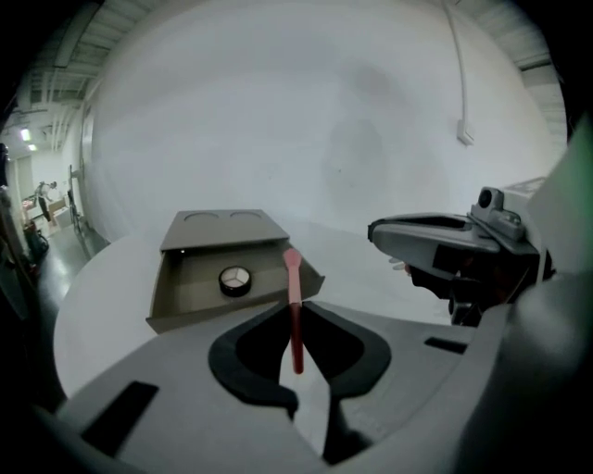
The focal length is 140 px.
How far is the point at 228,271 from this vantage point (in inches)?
8.18

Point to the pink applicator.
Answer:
(292, 279)

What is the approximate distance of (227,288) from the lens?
0.587 feet

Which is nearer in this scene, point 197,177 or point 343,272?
point 343,272

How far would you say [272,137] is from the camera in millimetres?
454

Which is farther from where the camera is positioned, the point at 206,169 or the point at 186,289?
the point at 206,169

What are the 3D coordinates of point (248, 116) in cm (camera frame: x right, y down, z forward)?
(-18.7, -46.8, 43.6)

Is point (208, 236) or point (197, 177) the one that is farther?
point (197, 177)

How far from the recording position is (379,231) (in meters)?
0.115

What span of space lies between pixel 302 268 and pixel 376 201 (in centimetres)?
40.3

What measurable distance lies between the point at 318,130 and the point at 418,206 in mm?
487

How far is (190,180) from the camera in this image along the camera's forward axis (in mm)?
560

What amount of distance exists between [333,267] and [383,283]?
4.83 inches

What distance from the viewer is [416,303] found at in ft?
0.746

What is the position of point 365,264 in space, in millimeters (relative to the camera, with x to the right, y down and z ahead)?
(181, 79, 337)

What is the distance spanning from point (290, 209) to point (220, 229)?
0.983 ft

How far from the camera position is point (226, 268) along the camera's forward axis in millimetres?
210

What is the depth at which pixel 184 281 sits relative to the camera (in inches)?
7.19
